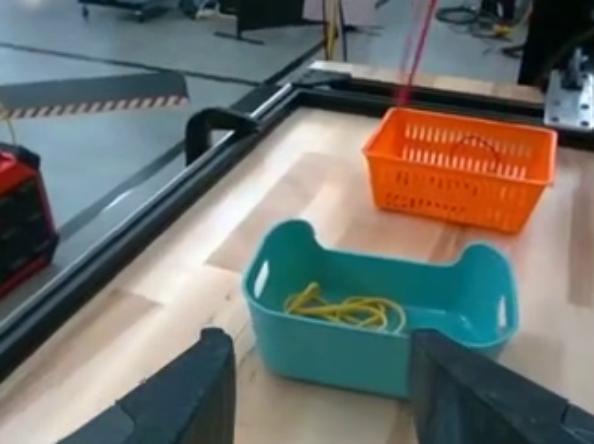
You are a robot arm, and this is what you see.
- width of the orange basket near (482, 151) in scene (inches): 6
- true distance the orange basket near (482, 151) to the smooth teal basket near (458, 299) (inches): 9
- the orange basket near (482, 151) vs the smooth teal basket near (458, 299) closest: smooth teal basket
